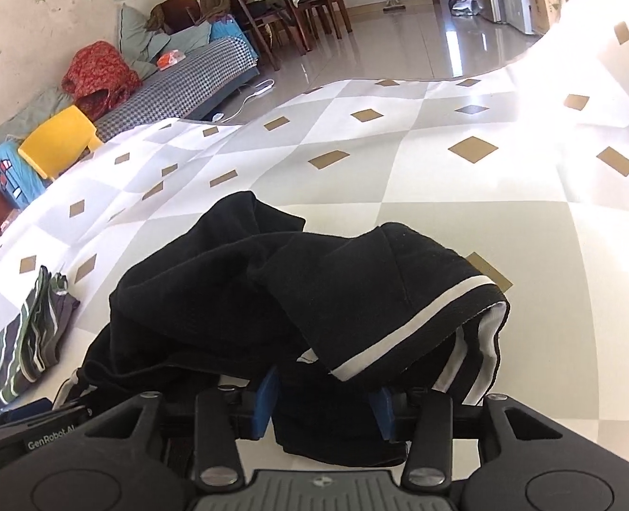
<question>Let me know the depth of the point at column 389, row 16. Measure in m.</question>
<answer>3.180 m</answer>
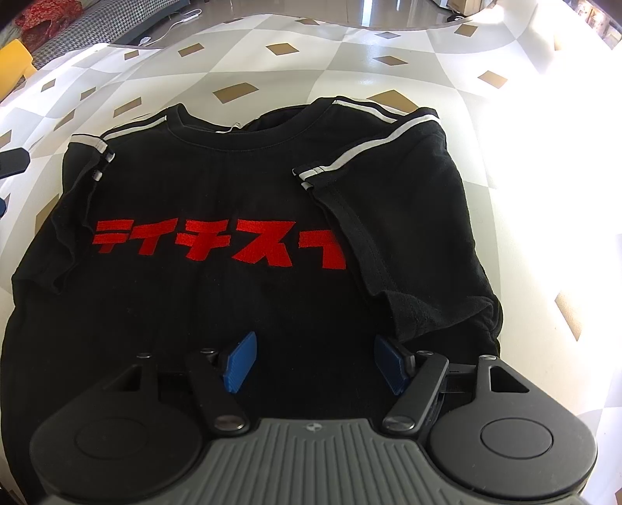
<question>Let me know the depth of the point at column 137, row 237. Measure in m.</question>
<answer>0.189 m</answer>
